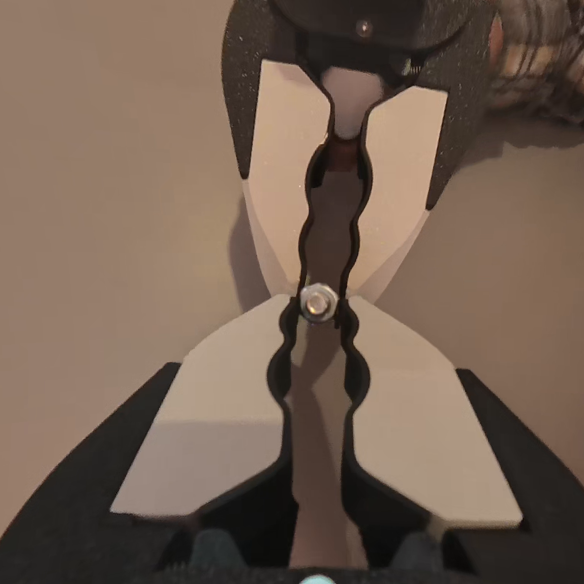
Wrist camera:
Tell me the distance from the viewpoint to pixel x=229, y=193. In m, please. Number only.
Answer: 0.270
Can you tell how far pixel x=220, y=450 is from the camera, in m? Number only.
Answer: 0.072
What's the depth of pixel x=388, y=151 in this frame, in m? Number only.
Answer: 0.146
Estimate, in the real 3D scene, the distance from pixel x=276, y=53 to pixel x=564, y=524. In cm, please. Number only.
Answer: 15.7
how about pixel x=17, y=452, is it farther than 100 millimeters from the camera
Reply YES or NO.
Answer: YES
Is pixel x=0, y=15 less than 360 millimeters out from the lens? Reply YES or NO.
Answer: YES
